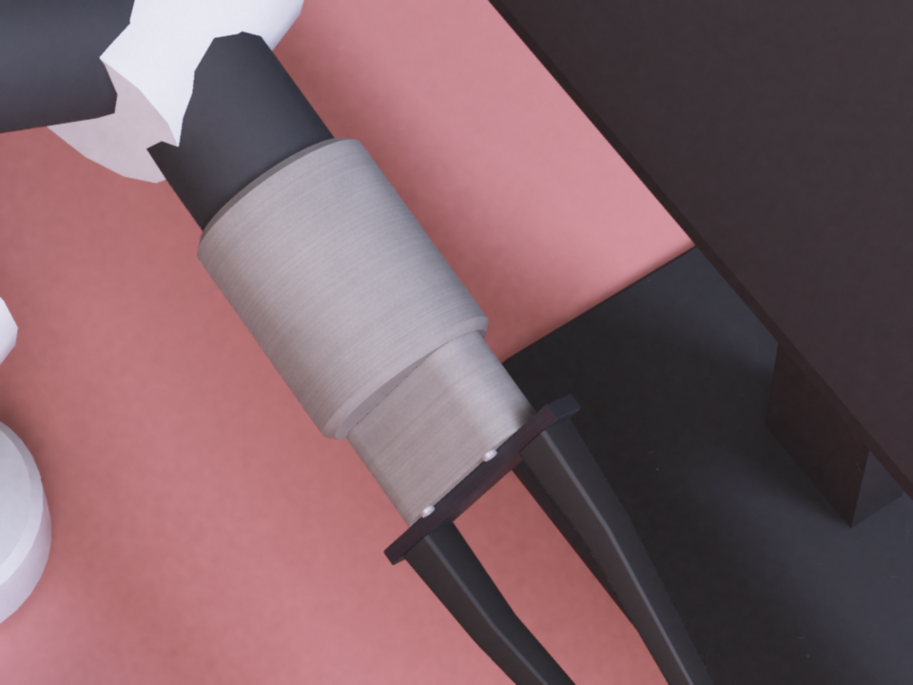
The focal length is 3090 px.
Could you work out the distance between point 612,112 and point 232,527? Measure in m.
0.22
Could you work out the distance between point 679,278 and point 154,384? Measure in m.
0.21
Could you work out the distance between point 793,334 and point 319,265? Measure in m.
0.21
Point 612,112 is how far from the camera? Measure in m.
1.15
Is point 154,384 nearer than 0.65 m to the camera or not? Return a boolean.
false
